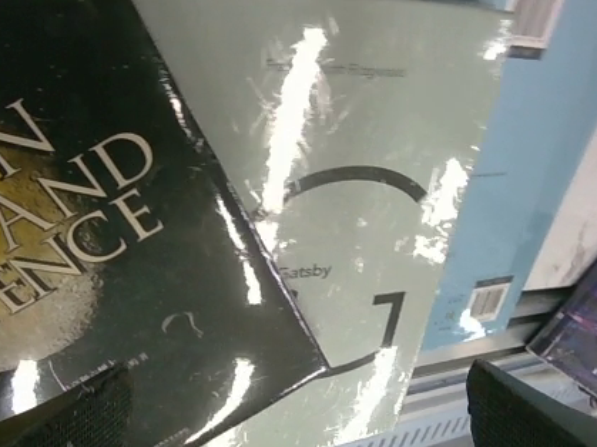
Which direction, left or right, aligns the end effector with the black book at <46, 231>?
left
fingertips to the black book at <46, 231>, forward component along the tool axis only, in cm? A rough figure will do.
4
